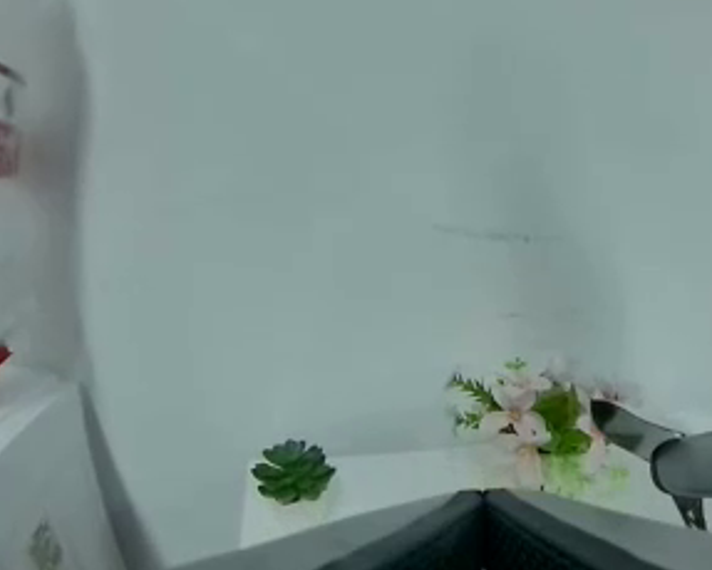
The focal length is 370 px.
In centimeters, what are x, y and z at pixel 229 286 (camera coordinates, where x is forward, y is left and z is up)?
(46.9, 15.4, -0.1)

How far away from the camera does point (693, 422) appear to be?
54.2 centimetres

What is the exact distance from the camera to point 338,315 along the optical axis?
0.493 meters

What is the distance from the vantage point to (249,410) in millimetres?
493

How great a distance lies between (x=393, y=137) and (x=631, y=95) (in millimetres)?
443

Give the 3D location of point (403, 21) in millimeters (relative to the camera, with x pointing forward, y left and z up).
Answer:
(443, -43, 347)

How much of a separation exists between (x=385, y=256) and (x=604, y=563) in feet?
1.473

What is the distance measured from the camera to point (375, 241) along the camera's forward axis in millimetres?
485

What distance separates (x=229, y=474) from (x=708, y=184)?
40.73 inches

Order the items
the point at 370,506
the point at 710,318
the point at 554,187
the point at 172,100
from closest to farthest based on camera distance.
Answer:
the point at 370,506 → the point at 172,100 → the point at 554,187 → the point at 710,318

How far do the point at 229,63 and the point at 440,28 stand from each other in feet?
0.888

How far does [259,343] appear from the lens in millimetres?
483

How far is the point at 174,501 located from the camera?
496 millimetres

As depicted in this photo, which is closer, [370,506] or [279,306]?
[370,506]

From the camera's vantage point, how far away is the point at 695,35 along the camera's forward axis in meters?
0.495

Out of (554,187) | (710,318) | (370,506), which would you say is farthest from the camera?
(710,318)

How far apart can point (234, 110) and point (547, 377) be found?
18.22 inches

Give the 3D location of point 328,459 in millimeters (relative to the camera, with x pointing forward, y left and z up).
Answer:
(463, 43, -222)

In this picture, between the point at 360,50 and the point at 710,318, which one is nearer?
the point at 360,50

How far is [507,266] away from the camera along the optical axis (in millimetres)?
516

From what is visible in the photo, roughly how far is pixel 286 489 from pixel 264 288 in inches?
9.44

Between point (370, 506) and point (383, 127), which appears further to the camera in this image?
point (383, 127)

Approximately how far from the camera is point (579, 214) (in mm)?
519
